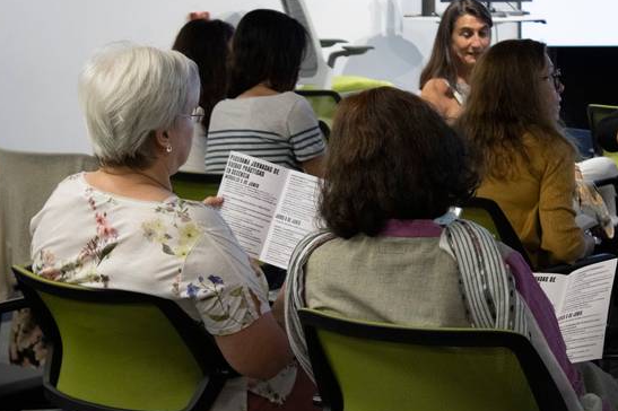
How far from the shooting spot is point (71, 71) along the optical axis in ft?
21.2

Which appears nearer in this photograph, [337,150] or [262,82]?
[337,150]

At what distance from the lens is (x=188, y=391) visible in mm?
2158

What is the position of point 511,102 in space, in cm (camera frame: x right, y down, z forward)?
(59, -30, 326)

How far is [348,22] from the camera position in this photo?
8825mm

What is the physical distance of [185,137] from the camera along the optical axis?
228 cm

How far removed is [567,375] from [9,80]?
4.71 m

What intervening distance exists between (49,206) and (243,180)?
20.8 inches

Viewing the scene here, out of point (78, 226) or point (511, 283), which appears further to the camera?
point (78, 226)

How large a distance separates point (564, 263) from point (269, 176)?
1095 mm

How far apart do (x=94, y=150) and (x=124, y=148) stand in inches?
3.0

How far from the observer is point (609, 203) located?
4.31 meters

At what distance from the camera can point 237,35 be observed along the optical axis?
4.00 metres

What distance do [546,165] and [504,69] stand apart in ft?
1.08

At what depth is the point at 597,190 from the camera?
401 centimetres

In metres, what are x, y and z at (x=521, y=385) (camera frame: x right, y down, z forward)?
(0.33, 0.28, 1.72)

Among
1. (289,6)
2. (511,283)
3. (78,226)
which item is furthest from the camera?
(289,6)

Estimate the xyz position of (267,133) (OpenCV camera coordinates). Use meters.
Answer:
(-0.14, -0.24, 3.74)

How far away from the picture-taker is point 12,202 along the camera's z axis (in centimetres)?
364

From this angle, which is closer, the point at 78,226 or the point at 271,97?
the point at 78,226

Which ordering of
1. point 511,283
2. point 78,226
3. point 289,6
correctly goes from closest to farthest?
1. point 511,283
2. point 78,226
3. point 289,6

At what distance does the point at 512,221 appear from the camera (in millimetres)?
3262

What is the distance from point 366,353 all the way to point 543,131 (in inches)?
63.9
